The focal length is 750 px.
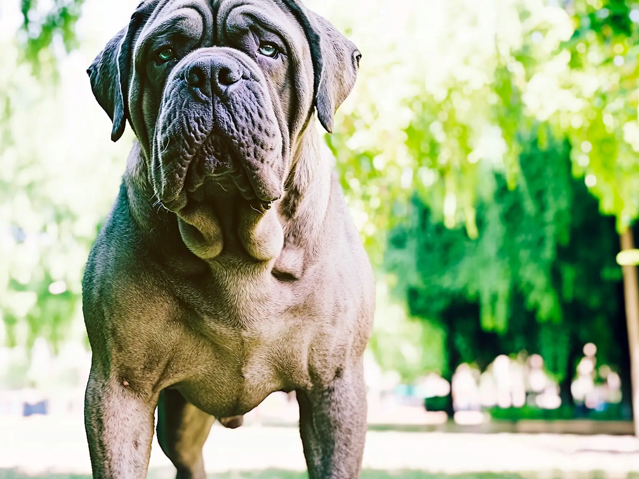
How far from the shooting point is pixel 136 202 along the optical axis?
2345 millimetres

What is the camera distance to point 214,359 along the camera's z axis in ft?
7.77

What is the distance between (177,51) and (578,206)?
52.9ft

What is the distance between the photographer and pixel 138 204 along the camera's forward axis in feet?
7.68

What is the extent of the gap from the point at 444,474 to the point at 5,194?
8.10 meters

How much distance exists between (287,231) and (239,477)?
8.01 meters

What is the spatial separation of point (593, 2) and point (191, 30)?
20.2 ft

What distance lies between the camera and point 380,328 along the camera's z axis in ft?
73.9

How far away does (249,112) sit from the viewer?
191 cm

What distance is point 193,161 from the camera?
1.92 m

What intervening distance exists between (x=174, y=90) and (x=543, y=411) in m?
25.2

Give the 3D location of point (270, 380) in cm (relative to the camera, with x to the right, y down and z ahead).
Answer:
(-16, 46, 245)

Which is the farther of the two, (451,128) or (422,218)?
(422,218)

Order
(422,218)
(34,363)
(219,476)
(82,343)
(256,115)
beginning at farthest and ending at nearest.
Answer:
(34,363) > (422,218) > (82,343) > (219,476) > (256,115)

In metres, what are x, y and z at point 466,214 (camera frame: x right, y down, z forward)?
(1.84, -0.31, 9.45)

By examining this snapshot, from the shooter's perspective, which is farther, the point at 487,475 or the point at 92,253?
the point at 487,475

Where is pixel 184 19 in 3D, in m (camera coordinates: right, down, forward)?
(-0.36, -0.59, 2.04)

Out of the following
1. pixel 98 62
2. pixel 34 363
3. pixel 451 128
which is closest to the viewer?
pixel 98 62

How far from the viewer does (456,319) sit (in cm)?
2209

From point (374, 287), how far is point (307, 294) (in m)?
0.45

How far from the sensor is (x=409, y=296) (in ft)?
68.3

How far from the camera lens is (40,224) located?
40.4 feet

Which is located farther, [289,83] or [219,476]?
[219,476]
